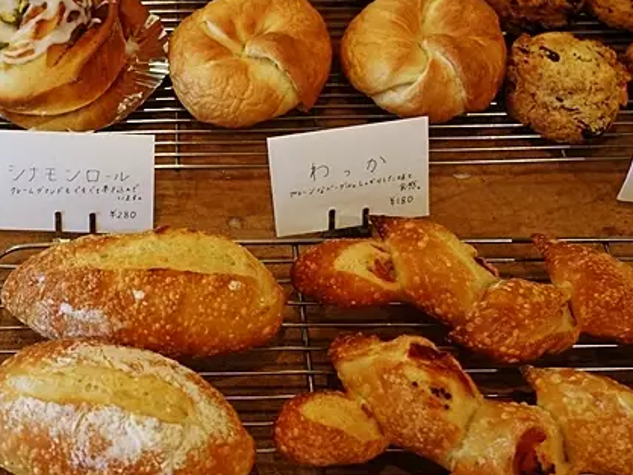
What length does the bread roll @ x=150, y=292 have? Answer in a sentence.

At its longest, the bread roll @ x=150, y=292 measures roughly 14 cm.

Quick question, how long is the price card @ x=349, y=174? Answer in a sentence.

Based on the photo, the length of the price card @ x=349, y=174 is estimated at 9 cm.

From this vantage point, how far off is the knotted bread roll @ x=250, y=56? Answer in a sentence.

The z-distance from the camera to the knotted bread roll @ x=250, y=56 is 86 cm.

